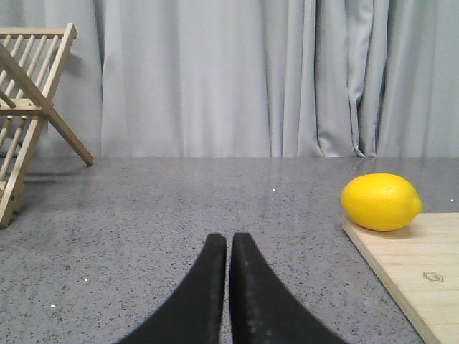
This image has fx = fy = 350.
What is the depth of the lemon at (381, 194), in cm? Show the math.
True span ≈ 6.5 cm
Endpoints: (381, 173), (381, 230)
Span in pixels = 230 - 173 = 57 px
Distance = focal length · true span / span in pixels = 350 · 6.5 / 57 = 39.9 cm
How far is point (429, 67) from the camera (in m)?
0.78
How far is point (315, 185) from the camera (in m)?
0.63
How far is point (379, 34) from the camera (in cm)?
71.6
